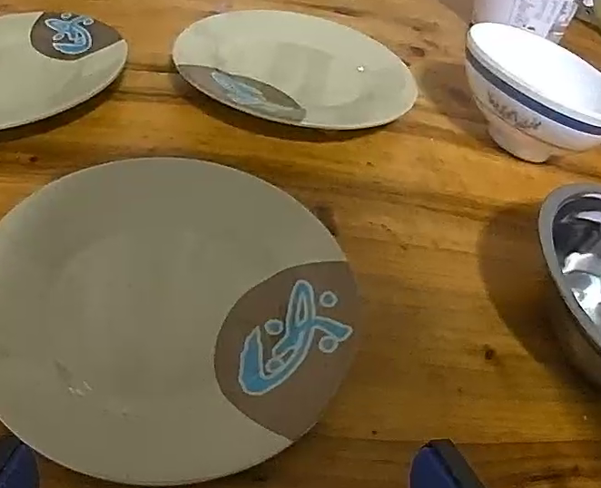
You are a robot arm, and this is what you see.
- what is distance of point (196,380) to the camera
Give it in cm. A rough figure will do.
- 19cm, roughly.
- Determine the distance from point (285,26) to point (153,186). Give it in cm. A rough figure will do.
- About 19cm, straight-line.
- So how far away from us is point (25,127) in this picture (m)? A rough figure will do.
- Looks like 0.27m.
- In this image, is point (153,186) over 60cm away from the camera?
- nope
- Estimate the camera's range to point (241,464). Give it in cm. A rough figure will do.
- Point (241,464) sits about 16cm away.
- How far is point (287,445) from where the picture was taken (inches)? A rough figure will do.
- It's roughly 7in from the lens.
